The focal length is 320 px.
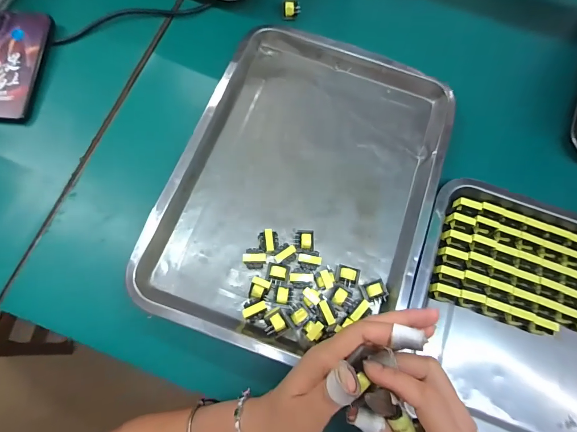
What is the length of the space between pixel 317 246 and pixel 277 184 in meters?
0.089

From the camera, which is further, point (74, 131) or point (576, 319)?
point (74, 131)

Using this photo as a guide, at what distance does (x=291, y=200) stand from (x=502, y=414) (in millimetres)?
304

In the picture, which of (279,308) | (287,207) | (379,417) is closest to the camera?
(379,417)

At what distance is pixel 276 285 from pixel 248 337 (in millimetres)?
58

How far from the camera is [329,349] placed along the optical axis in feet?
0.756

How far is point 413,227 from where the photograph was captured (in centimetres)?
35.4

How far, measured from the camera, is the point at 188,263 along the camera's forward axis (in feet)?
1.138

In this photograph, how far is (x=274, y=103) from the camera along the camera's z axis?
1.334 feet

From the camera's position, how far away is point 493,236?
1.172 ft

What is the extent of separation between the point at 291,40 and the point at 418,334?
377mm

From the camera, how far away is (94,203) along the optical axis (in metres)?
0.377

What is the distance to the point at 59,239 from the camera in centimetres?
35.8

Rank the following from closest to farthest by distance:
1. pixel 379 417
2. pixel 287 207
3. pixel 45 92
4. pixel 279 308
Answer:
pixel 379 417 → pixel 279 308 → pixel 287 207 → pixel 45 92

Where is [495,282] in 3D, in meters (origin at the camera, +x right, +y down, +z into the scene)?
(0.212, 0.068, 0.327)

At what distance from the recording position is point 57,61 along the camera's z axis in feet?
1.396

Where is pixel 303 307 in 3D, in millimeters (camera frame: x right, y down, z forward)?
(15, 93, 323)

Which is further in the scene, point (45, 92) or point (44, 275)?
point (45, 92)

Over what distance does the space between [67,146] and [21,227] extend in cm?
11.6

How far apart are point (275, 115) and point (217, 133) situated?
3.01 inches

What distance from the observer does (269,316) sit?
31.7 cm

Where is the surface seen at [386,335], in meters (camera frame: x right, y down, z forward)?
(0.068, 0.083, 0.222)

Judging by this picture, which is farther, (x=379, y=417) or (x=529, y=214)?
(x=529, y=214)
